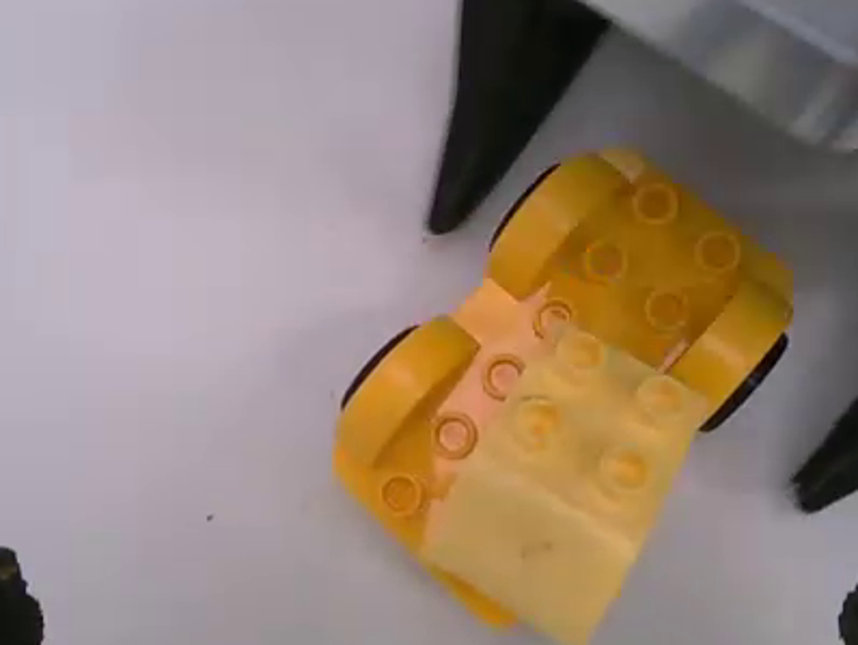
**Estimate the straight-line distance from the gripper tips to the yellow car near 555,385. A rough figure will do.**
Approx. 7 centimetres

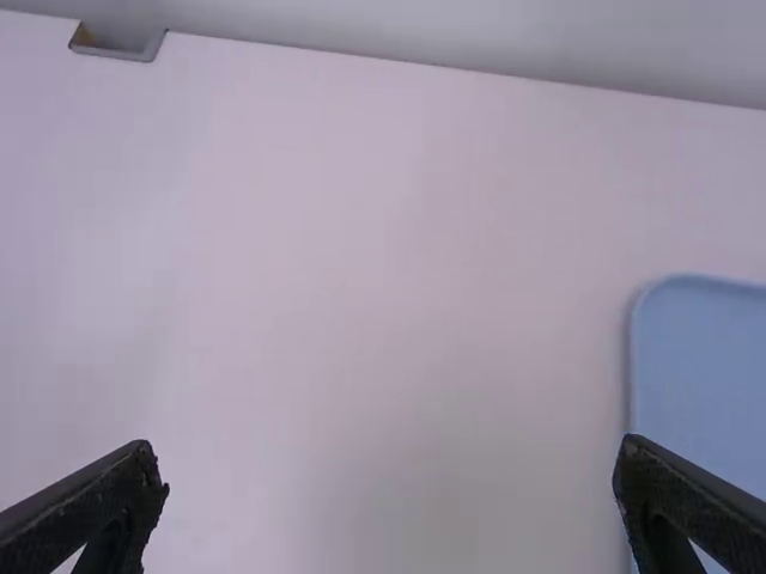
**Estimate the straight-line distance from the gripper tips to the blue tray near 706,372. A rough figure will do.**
Approx. 23 centimetres

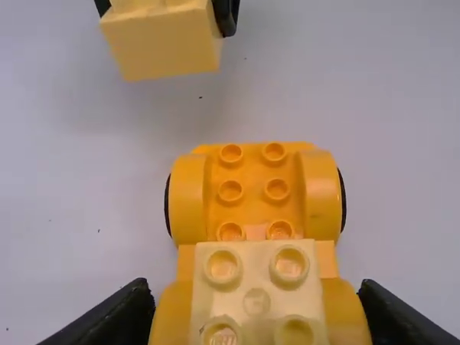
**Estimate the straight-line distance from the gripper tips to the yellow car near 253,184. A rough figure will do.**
Approx. 4 centimetres

